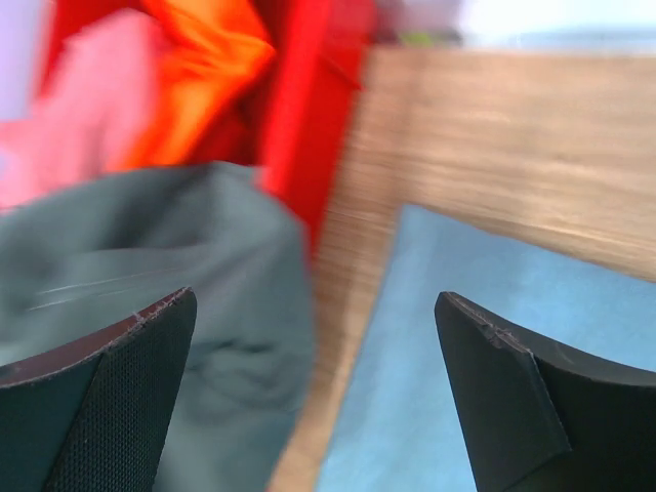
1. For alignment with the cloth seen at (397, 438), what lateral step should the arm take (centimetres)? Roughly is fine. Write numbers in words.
Right by five centimetres
